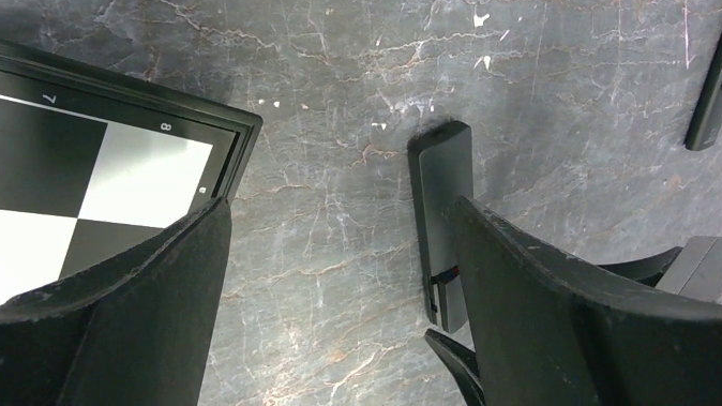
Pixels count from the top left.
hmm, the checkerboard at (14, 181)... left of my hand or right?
left

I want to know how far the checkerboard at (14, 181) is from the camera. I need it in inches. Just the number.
5.5

